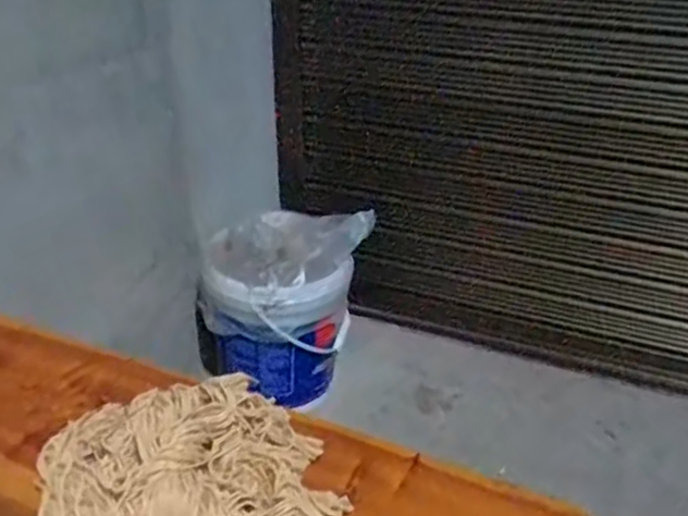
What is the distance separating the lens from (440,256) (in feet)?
6.151

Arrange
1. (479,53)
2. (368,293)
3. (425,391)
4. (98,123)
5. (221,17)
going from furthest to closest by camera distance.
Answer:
(368,293)
(479,53)
(425,391)
(221,17)
(98,123)

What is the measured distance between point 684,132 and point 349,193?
2.763ft

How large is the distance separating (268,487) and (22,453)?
21.0 cm

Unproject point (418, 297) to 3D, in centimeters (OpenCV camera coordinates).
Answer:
(21.0, 11.2, 200.5)

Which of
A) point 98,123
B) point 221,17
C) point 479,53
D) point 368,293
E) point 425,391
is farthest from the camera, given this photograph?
point 368,293

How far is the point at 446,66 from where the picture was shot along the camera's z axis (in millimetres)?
1825

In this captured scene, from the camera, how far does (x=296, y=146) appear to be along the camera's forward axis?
1.996 m

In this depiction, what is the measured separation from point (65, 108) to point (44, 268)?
0.883 feet

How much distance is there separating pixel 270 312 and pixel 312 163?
68.9 centimetres

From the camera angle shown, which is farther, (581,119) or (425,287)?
(425,287)

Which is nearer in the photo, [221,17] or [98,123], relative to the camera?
[98,123]

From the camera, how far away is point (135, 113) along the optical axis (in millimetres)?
1346

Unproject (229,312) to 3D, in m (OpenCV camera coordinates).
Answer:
(-0.230, 0.111, 1.453)

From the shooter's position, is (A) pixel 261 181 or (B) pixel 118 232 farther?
(A) pixel 261 181

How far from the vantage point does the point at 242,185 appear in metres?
1.679

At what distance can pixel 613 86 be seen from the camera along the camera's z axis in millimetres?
1527

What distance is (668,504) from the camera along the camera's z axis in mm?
1385

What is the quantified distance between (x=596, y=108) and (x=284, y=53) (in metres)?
0.828

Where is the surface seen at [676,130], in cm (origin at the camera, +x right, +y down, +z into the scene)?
(75.0, -28.9, 158.0)

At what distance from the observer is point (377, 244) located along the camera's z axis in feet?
6.516

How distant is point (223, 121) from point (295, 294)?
422mm

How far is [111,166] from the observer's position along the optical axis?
1325mm
